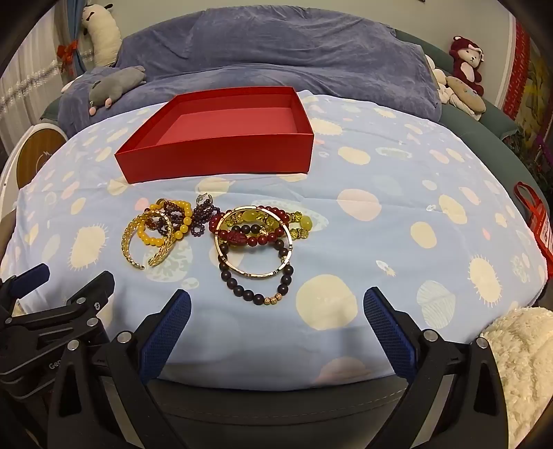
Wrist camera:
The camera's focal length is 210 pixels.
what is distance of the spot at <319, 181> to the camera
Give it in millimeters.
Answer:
233 millimeters
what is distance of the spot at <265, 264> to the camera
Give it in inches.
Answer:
6.6 inches
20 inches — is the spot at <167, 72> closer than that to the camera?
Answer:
No
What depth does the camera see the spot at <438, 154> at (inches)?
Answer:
12.4 inches
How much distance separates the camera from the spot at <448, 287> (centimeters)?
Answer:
14.9 centimeters
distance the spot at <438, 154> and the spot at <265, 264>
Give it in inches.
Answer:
15.9 inches
